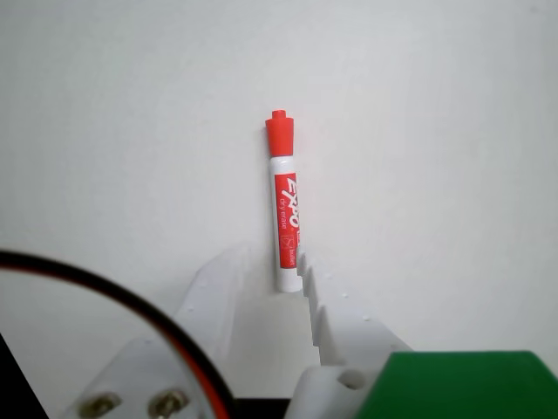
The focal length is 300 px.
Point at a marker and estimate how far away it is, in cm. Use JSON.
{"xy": [280, 126], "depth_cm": 18.0}
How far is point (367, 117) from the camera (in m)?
0.193
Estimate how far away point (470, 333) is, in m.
0.214
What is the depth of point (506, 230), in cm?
20.1
